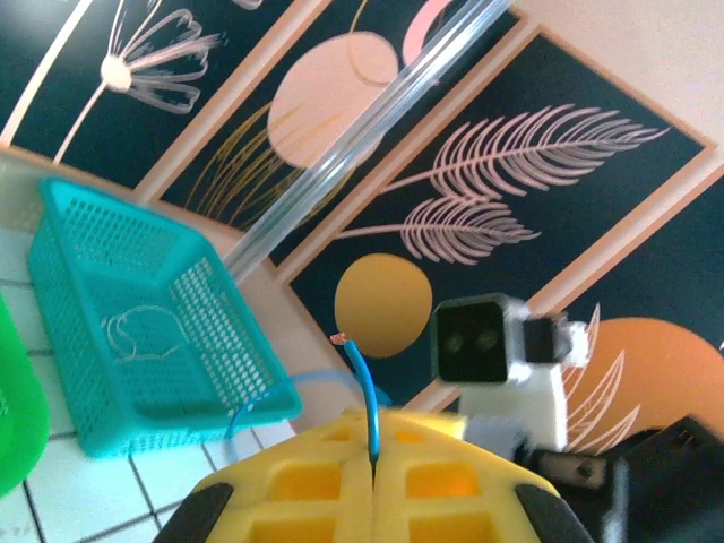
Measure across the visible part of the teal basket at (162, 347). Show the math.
True span ≈ 24.9 cm
Edges: (48, 333), (232, 280)
Apparent span = √((232 − 48)² + (333 − 280)²) = 191 px
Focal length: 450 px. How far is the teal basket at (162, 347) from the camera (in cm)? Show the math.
Distance from the camera = focal length × true span / apparent span = 450 × 24.9 / 191 = 58.7 cm
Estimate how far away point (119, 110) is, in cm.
53.4
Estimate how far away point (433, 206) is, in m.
0.754
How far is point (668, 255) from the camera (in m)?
0.602
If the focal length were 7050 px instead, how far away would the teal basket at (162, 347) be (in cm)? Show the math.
Distance from the camera = focal length × true span / apparent span = 7050 × 24.9 / 191 = 919.1 cm
